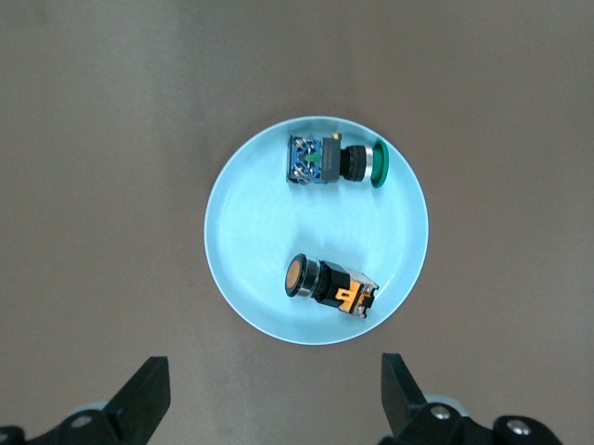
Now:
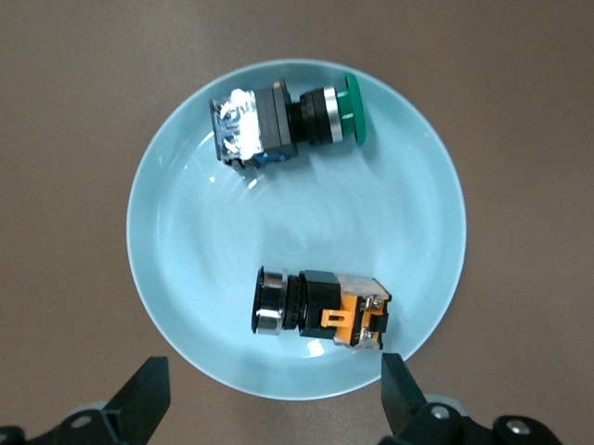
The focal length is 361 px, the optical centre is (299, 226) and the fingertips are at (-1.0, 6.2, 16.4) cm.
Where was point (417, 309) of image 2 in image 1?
[384, 296]
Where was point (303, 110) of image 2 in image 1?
[351, 159]
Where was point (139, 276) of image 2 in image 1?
[208, 245]
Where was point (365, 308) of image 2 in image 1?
[362, 291]
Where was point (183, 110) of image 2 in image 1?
[264, 134]
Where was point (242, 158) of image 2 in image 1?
[304, 181]
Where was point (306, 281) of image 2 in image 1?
[330, 269]
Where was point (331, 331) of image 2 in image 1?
[339, 302]
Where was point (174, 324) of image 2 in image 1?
[224, 281]
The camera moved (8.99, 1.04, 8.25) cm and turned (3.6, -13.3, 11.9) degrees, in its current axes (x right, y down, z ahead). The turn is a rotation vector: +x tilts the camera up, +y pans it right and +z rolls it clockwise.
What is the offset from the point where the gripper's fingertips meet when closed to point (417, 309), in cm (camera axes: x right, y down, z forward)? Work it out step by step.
Same point in image 1: (384, 296)
Lens distortion: small
With the camera's turn undone = (384, 296) rotated by (-3.6, 13.3, -11.9) degrees = (498, 297)
Parallax in x = 498 - 417 = 81 px
Pixels from centre = 498 - 299 = 199 px
Depth = (focal length · move right - pixels from centre · move ahead) / parallax = (361 · 8.99 - 199 · 8.25) / 81 = (3245.39 - 1641.75) / 81 = 1603.64 / 81 = 19.8 cm
Right of the camera = (x - centre x) · depth / focal length = (417 - 299) · 19.8 / 361 = 6.5 cm
Down from the camera = (y - centre y) · depth / focal length = (309 - 226) · 19.8 / 361 = 4.6 cm
Offset = (right, down, depth) - fingertips = (6.5, 4.6, 19.8) - (-1.0, 6.2, 16.4) = (7.5, -1.6, 3.4) cm
Between the fingers? no
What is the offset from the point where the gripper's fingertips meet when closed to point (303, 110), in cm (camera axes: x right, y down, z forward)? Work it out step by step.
Same point in image 1: (351, 159)
Lens distortion: small
With the camera's turn undone = (351, 159) rotated by (-3.6, 13.3, -11.9) degrees = (426, 160)
Parallax in x = 426 - 303 = 123 px
Pixels from centre = 426 - 299 = 127 px
Depth = (focal length · move right - pixels from centre · move ahead) / parallax = (361 · 8.99 - 127 · 8.25) / 123 = (3245.39 - 1047.75) / 123 = 2197.64 / 123 = 17.9 cm
Right of the camera = (x - centre x) · depth / focal length = (303 - 299) · 17.9 / 361 = 0.2 cm
Down from the camera = (y - centre y) · depth / focal length = (110 - 226) · 17.9 / 361 = -5.8 cm
Offset = (right, down, depth) - fingertips = (0.2, -5.8, 17.9) - (-1.0, 6.2, 16.4) = (1.2, -12.0, 1.5) cm
Between the fingers? no
